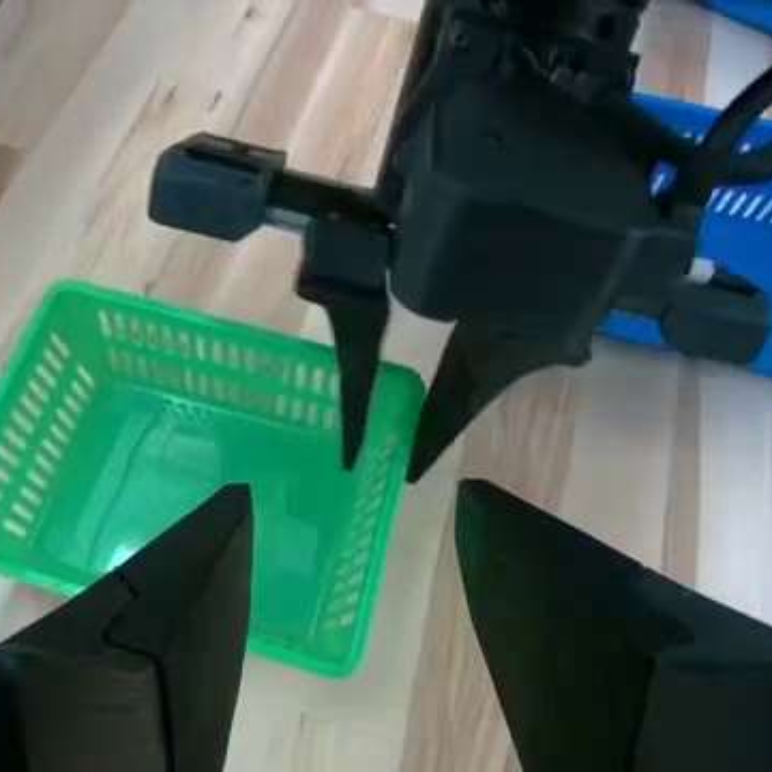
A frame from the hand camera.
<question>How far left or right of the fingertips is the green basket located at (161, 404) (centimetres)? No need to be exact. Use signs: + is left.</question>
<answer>+7</answer>
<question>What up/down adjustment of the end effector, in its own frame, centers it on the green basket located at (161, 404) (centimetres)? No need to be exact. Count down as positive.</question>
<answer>+6</answer>
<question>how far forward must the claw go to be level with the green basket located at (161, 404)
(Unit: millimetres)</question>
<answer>201</answer>
